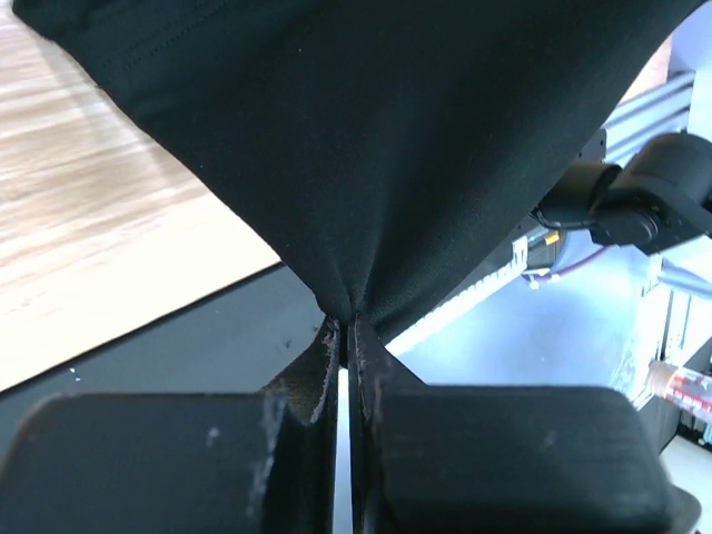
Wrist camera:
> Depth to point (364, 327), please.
5.1 inches
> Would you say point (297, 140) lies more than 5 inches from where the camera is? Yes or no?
yes
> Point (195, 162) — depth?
9.0 inches
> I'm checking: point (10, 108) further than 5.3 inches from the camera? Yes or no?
yes
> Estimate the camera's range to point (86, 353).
9.8 inches
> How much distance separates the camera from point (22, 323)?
8.9 inches
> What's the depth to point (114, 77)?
8.4 inches
